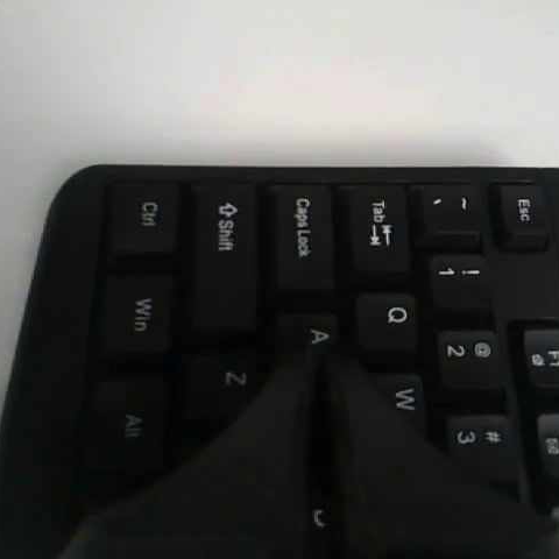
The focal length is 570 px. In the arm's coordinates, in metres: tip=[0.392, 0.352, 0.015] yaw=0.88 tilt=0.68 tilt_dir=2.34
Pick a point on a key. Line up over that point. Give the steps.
Key: at (315, 332)
Spot straight below the gripper: (305, 421)
Gap right in the image ≈ 0.000 m
Gap up in the image ≈ 0.019 m
Image right, in the arm's axes = (cos(yaw), sin(yaw)) = (cos(0.88), sin(0.88)) = (0.637, 0.771)
Image up, in the arm's axes = (-sin(yaw), cos(yaw)) = (-0.771, 0.637)
Move = gap right × image right + gap up × image up = 0.000 × (0.637, 0.771) + 0.019 × (-0.771, 0.637) = (-0.015, 0.012) m
Target = tip + move = (0.392, 0.352) + (-0.015, 0.012) = (0.377, 0.364) m
Length of the move = √((-0.015)² + 0.012²) = 0.019 m
Already lined up (within 0.02 m)? 0.019 < 0.02, so yes
